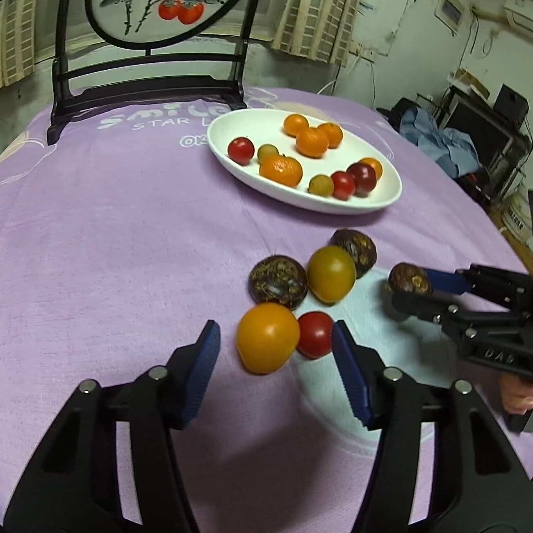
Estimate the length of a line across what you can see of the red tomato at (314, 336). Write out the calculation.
Real size ≈ 3.0 cm
Endpoints: (314, 359), (316, 311)
Size in pixels = √((316 - 314)² + (359 - 311)²) = 48 px
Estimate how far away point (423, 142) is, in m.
0.893
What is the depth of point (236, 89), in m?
0.367
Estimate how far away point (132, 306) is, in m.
0.144
